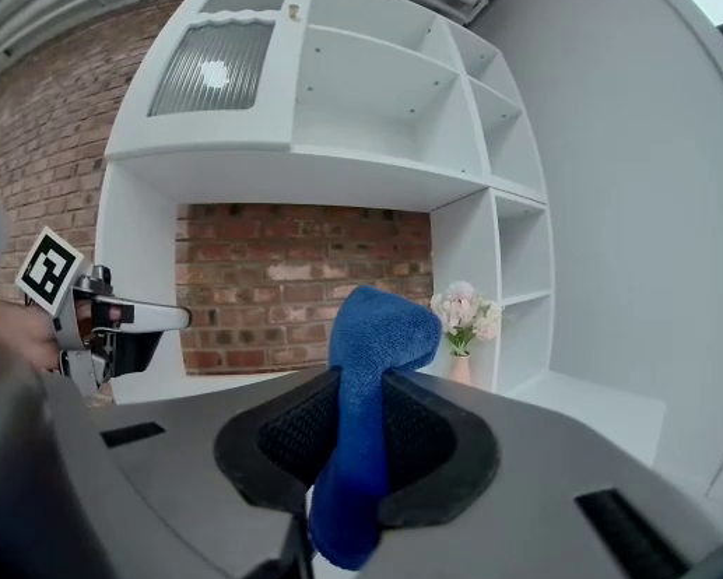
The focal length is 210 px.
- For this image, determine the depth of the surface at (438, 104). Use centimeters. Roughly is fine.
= 45
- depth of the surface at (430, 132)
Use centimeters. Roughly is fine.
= 50
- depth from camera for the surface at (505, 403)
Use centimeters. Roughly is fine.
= 6
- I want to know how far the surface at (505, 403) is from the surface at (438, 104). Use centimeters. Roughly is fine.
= 70
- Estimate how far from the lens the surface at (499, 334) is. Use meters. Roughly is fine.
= 0.42
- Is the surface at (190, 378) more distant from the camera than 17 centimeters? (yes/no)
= yes
